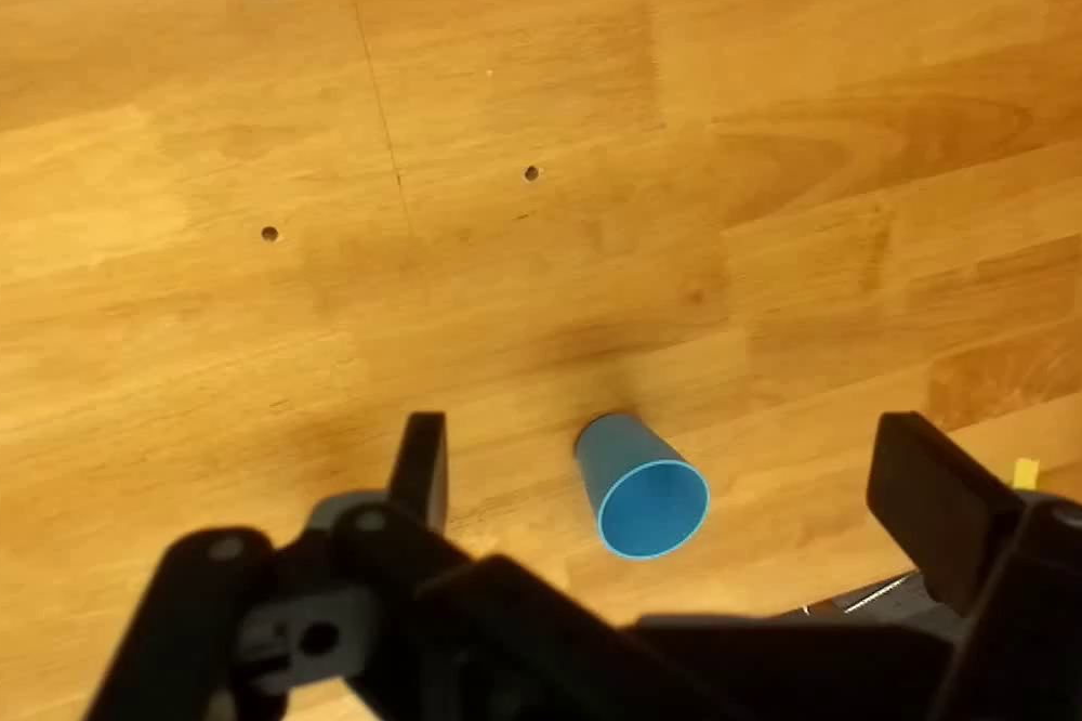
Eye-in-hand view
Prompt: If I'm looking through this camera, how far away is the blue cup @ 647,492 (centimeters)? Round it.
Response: Somewhere near 56 cm.

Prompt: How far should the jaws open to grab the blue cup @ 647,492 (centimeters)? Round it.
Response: Best guess: 7 cm.

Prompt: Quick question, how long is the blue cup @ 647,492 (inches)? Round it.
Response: Probably 4 in.

